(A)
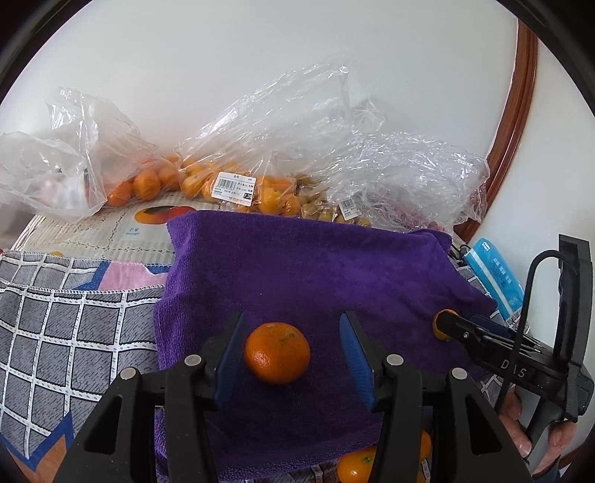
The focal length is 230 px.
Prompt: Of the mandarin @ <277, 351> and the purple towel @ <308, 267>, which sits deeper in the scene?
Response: the purple towel

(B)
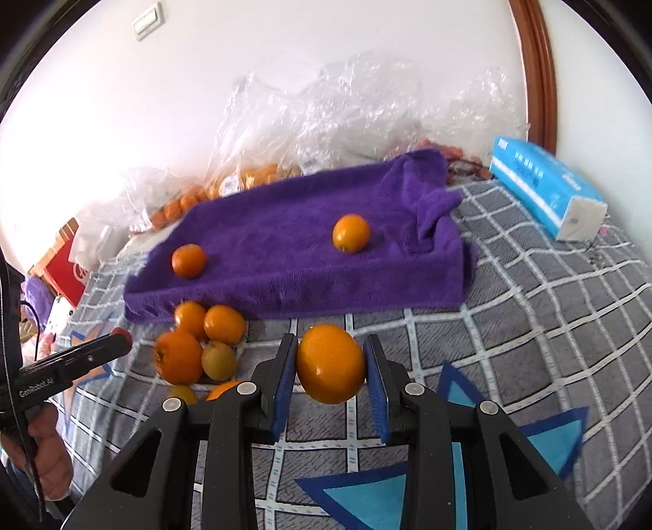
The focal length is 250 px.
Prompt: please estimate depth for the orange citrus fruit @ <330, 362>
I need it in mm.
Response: 99 mm

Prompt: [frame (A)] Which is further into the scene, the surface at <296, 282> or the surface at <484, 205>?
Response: the surface at <484, 205>

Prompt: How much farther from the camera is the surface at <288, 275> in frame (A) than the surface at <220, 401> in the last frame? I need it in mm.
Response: 149 mm

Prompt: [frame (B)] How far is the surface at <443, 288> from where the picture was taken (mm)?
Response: 158 mm

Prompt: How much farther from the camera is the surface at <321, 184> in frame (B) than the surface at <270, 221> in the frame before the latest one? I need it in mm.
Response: 99 mm

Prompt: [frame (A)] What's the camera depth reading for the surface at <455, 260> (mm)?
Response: 348 mm

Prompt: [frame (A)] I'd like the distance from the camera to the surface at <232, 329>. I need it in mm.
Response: 96 mm

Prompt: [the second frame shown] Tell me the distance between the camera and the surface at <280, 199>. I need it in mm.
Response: 335 mm

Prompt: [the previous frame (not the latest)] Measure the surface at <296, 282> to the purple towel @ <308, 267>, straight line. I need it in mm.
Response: 26 mm

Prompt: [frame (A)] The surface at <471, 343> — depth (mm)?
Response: 124 mm

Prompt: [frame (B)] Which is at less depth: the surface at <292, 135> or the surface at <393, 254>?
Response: the surface at <393, 254>

